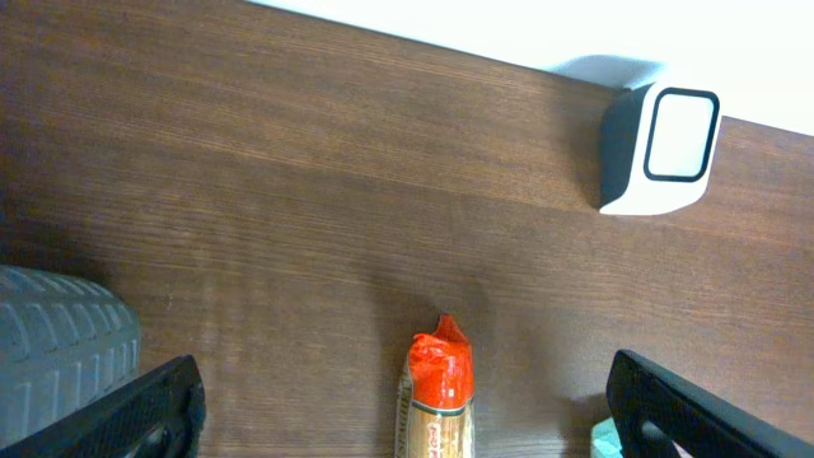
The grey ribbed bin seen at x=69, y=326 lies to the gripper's left.
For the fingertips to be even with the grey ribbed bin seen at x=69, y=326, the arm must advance 4 in.
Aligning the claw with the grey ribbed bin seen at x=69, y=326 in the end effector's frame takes 8 in to the left and 3 in down.
